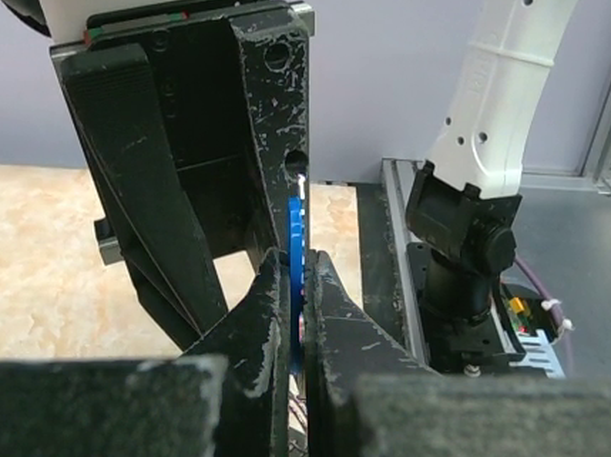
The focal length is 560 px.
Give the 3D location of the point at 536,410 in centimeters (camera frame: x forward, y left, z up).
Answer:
(3.4, -1.4, -1.1)

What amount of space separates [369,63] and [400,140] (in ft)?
0.41

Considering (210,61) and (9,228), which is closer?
(210,61)

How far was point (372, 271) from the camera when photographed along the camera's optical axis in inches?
24.08

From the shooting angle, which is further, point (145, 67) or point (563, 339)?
point (563, 339)

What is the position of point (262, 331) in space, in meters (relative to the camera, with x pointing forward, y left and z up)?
(0.094, 0.007, -0.017)

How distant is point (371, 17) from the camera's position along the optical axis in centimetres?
69.7

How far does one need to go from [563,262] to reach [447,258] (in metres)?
0.21

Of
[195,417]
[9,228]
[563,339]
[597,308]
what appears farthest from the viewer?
[9,228]

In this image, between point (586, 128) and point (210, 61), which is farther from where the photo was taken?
point (586, 128)

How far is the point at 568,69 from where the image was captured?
0.71m

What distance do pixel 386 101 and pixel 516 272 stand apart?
295 millimetres

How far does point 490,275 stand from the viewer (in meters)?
0.47

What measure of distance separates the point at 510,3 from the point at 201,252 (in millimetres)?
324

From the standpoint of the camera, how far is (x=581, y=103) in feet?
2.42

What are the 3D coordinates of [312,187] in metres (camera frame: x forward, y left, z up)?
(0.745, -0.009, 0.056)

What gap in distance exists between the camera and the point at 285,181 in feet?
0.54

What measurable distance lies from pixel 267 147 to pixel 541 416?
13.5cm

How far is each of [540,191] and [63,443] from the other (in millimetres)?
794

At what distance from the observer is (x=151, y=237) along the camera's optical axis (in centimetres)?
15.6

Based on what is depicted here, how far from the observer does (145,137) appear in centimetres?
14.8

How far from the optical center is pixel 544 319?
54.4 cm

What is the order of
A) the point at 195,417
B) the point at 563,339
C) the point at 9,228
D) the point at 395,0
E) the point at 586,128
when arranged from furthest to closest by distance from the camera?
the point at 586,128
the point at 395,0
the point at 9,228
the point at 563,339
the point at 195,417
